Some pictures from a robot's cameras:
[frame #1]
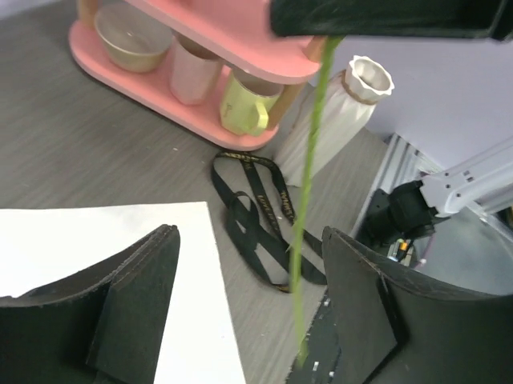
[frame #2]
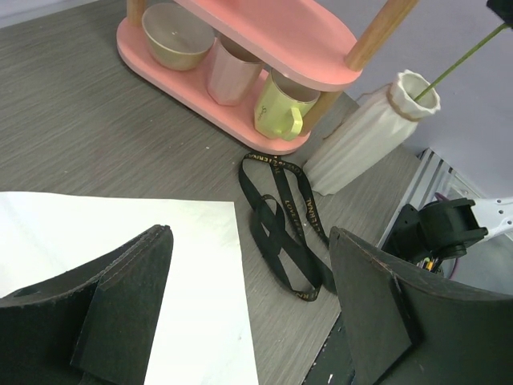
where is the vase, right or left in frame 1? right
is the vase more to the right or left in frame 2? right
